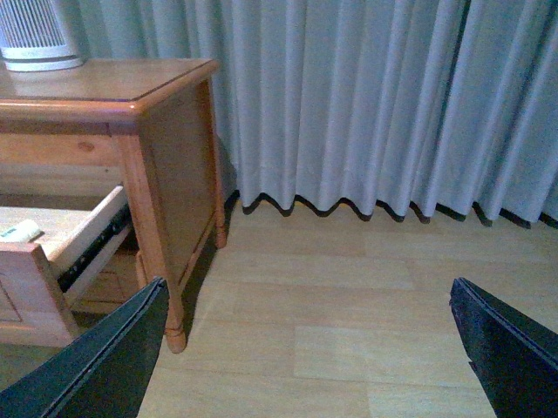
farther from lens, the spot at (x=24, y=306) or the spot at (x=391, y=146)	The spot at (x=391, y=146)
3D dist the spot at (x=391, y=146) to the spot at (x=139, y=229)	780 millimetres
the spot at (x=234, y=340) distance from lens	724 millimetres
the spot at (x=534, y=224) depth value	1124 millimetres
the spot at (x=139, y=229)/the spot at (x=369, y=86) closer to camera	The spot at (x=139, y=229)
